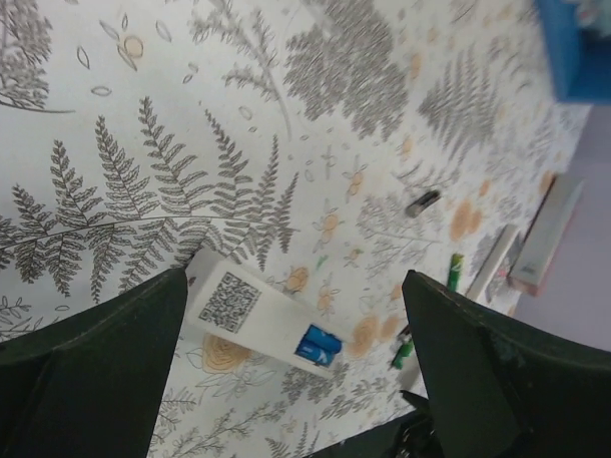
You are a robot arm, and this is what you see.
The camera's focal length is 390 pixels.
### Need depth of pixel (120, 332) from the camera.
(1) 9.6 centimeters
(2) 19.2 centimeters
1

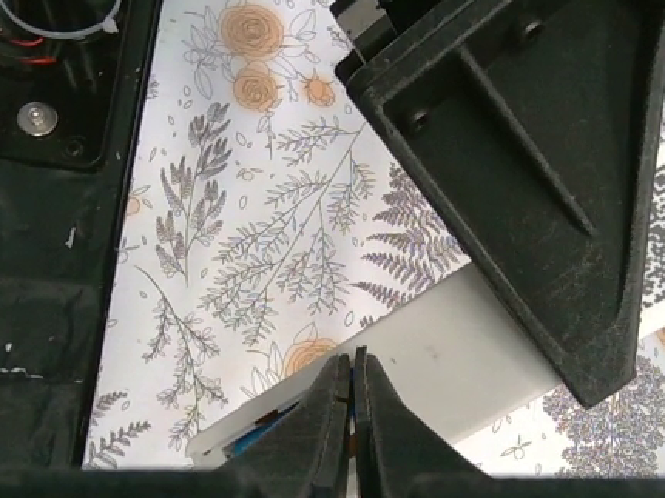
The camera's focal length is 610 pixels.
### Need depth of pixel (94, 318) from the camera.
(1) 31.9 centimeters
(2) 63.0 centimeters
1

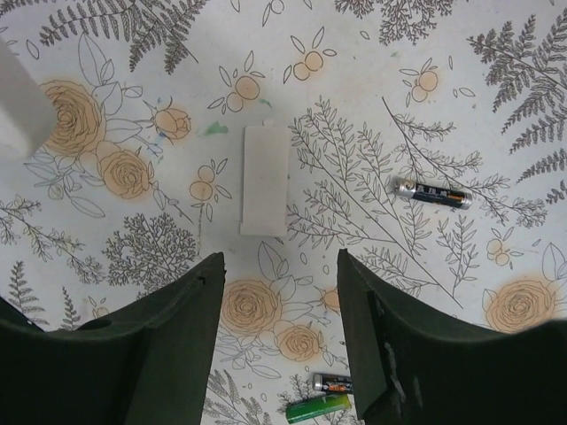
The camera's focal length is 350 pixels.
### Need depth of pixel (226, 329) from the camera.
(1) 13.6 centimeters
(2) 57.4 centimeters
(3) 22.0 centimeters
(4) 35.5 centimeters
3

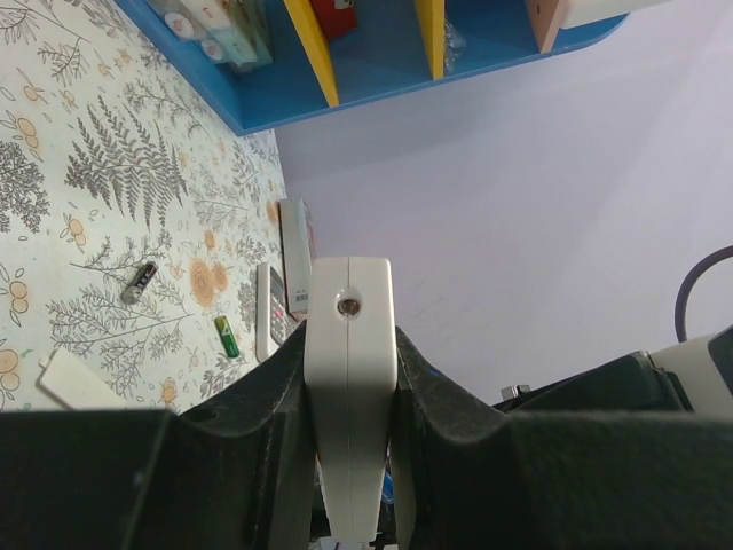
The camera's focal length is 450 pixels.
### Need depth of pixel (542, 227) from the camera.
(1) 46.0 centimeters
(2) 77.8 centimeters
2

